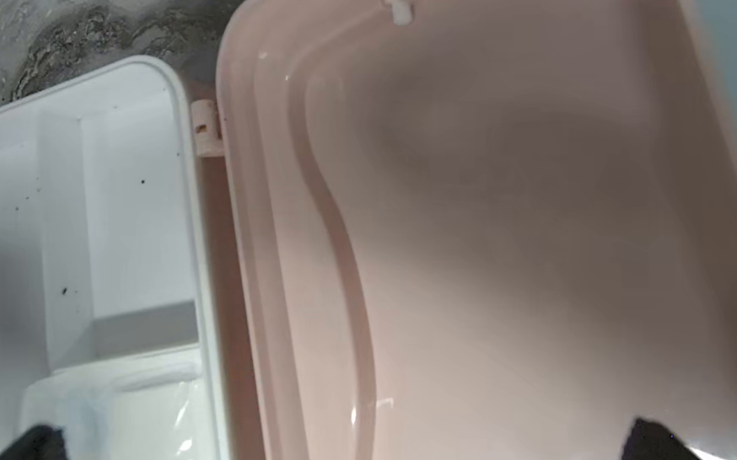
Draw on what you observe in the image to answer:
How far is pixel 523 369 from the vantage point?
17.2 centimetres

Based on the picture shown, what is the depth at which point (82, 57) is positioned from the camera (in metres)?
0.395

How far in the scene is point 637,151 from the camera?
0.145 m

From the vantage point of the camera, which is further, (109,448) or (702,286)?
(109,448)

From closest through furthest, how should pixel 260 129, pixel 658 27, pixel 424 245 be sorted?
pixel 658 27
pixel 424 245
pixel 260 129

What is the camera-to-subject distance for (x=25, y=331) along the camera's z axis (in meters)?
0.269

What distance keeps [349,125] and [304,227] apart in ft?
0.126

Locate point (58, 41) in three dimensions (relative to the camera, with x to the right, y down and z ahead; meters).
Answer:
(-0.232, -0.132, 0.403)

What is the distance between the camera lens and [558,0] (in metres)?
0.150

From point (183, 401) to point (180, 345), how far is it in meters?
0.023

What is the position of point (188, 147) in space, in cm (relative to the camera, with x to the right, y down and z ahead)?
(-6.9, -3.0, 21.1)

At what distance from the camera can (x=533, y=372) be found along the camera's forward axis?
0.171 m

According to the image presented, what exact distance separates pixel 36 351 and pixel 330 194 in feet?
0.539

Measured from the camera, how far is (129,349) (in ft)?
0.804

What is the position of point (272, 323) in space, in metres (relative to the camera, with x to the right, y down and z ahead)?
(-0.035, 0.030, 0.211)

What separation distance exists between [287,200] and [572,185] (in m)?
0.102

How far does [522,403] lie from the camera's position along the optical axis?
0.569 feet

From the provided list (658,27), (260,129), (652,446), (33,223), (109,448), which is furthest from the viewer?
(33,223)

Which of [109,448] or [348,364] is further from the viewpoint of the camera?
[109,448]

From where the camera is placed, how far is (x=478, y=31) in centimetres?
16.6

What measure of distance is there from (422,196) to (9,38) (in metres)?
0.398

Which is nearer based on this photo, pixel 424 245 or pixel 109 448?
pixel 424 245

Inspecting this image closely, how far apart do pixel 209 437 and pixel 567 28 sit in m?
0.187
